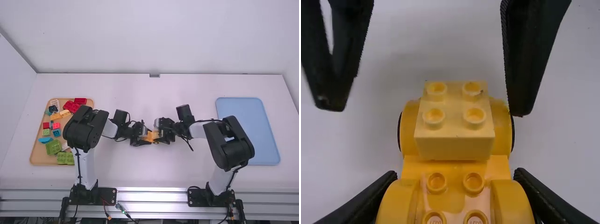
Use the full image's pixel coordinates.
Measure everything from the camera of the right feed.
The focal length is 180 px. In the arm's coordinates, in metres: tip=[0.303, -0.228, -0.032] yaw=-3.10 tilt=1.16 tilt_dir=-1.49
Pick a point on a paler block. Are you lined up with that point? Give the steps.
Paler block: at (454, 147)
Spot straight below the gripper: (455, 179)
Error right in the image ≈ 0.001 m
Error up in the image ≈ 0.004 m
Image right, in the arm's axes = (cos(yaw), sin(yaw)) = (cos(-3.10), sin(-3.10)) = (-0.999, -0.042)
Image up, in the arm's axes = (-sin(yaw), cos(yaw)) = (0.042, -0.999)
Move = error right · image right + error up · image up = 0.001 · (-0.999, -0.042) + 0.004 · (0.042, -0.999) = (-0.001, -0.004) m
Target = tip + move = (0.303, -0.228) + (-0.001, -0.004) = (0.302, -0.232) m
Length of the move = √((-0.001)² + (-0.004)²) = 0.004 m
Lined up (within 0.02 m)? 0.004 < 0.02, so yes
